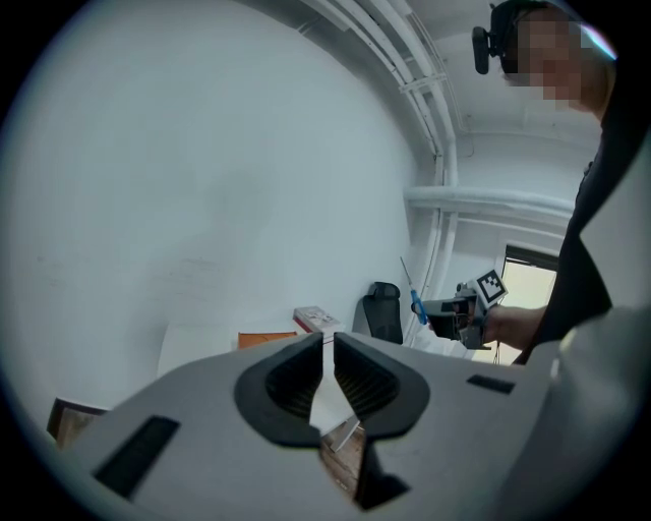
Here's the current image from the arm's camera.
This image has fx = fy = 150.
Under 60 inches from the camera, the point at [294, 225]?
Yes.
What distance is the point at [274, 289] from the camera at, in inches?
Estimated at 29.8 inches.
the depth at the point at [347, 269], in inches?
It's 43.1 inches away.
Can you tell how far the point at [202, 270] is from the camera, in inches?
20.7 inches, roughly.
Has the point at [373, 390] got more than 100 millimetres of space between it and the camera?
No.
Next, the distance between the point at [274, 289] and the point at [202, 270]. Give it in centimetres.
They're about 34.7 centimetres apart.
